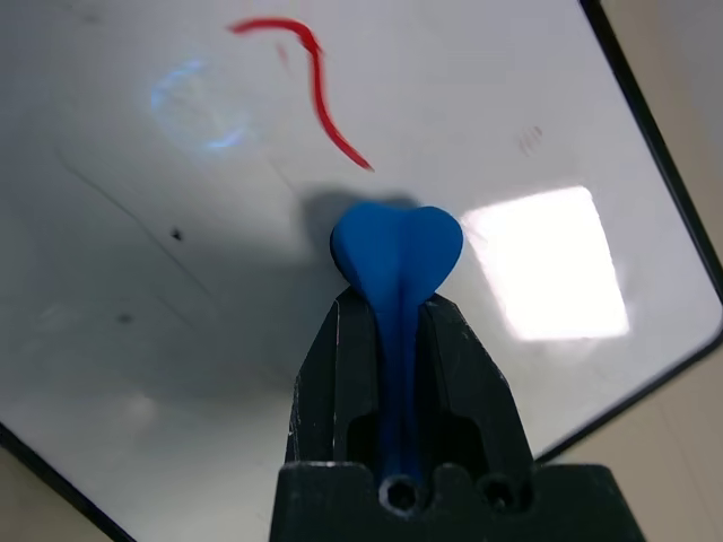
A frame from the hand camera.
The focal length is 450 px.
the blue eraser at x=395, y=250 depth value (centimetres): 10.7
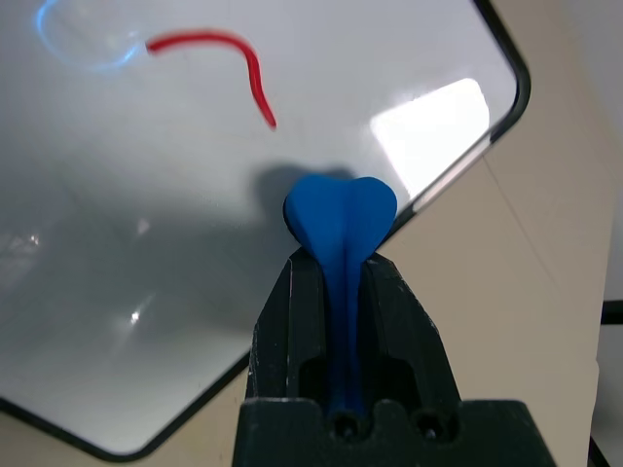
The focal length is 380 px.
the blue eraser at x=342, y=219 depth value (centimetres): 10.8
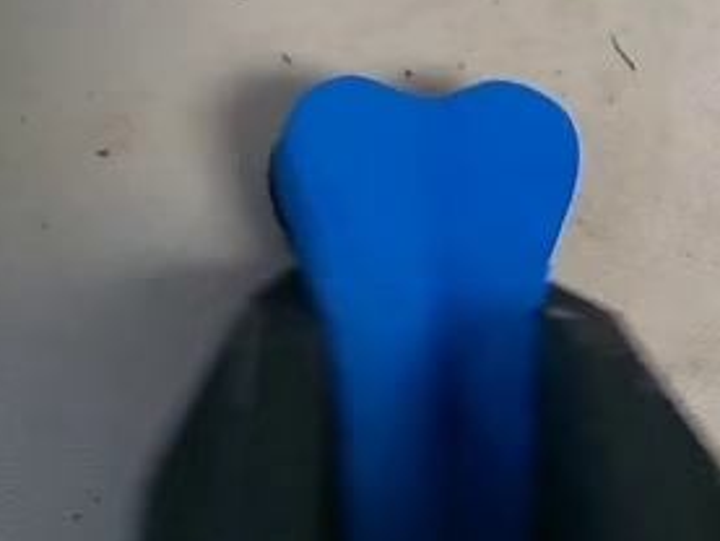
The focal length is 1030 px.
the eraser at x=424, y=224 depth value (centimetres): 10.4
